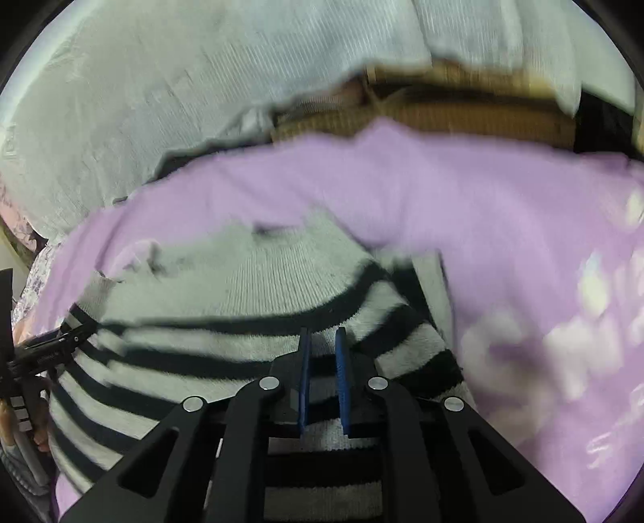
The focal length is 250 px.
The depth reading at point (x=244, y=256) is 0.18 m.
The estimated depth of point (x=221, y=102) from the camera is 0.35 m.
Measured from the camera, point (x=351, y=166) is 0.19 m away.
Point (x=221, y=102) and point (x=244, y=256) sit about 0.37 m from each other.
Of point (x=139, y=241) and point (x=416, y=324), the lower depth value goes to point (x=416, y=324).
